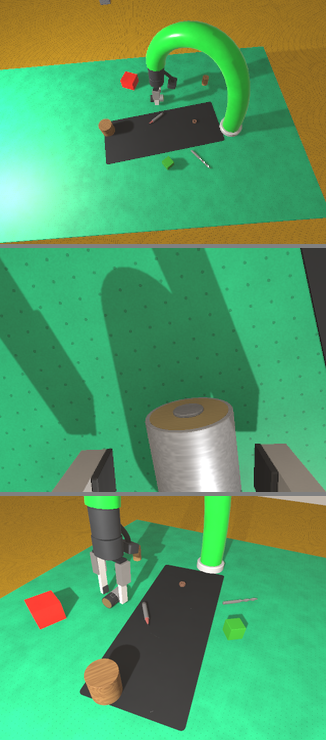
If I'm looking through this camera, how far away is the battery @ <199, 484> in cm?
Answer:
About 9.3 cm from the camera.
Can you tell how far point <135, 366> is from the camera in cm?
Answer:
That's 12.0 cm.
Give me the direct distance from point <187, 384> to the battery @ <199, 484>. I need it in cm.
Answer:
That's roughly 4.2 cm.
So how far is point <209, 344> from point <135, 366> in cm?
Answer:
Around 3.2 cm, point to point.
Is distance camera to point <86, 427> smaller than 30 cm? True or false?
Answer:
true
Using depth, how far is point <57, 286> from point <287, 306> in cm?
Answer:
I'd say 9.1 cm.
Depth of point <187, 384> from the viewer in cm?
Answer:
12.0 cm.
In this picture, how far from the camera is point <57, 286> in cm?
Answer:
It's 11.4 cm away.
